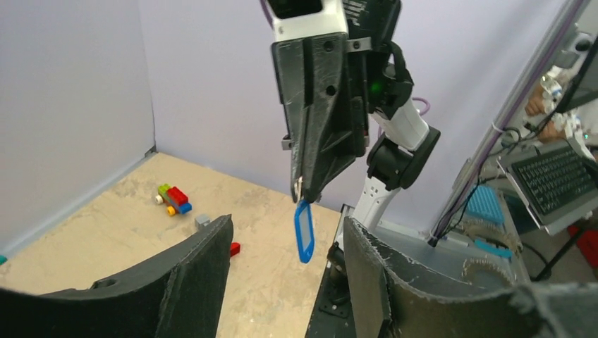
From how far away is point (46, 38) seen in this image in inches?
25.90

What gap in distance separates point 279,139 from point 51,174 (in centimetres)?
61.7

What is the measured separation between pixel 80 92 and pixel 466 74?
37.97 inches

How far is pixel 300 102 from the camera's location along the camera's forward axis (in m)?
0.223

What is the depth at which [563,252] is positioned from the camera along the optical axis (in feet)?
5.645

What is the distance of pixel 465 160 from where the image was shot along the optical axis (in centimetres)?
82.0

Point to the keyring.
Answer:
(299, 189)

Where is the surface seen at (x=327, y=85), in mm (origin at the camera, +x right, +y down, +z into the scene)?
(17, -62, 219)

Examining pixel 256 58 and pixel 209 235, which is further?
pixel 256 58

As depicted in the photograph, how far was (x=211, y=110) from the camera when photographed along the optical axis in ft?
3.265

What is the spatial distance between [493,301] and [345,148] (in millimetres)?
215

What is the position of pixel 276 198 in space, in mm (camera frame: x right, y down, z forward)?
(-91, 89, 1024)

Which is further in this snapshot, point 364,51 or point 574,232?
point 574,232

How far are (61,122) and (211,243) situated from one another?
877mm

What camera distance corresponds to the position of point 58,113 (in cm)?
73.8

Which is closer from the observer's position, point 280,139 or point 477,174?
point 477,174

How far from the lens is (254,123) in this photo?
38.23 inches

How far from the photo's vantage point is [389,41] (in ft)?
1.038
